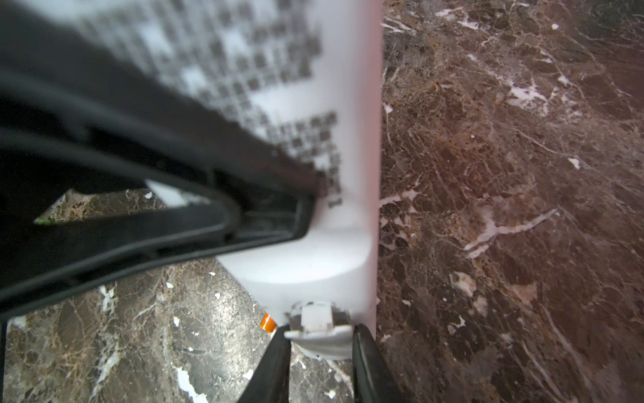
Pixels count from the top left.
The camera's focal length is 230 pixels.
The surface at x=393, y=108 has a depth from the camera of two hundred three millimetres.
Relative to the camera, the surface at x=440, y=79 sits at a depth of two hundred seven millimetres.
As the crow flies, the surface at x=533, y=34 to the surface at x=444, y=383 is two hundred eighty-eight millimetres.
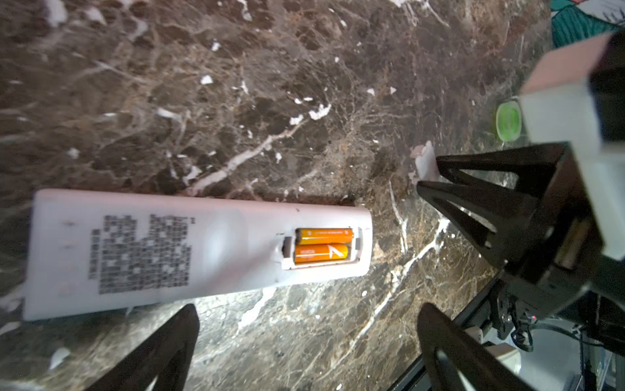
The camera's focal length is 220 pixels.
The surface at x=501, y=204 has a depth from the camera of one hundred forty-three millimetres.
Relative to the camera, the surface at x=448, y=274 sits at a depth of two hundred sixty-eight millimetres.
As the crow flies, the surface at x=448, y=274 to the surface at x=318, y=375 is one hundred eighty-two millimetres.
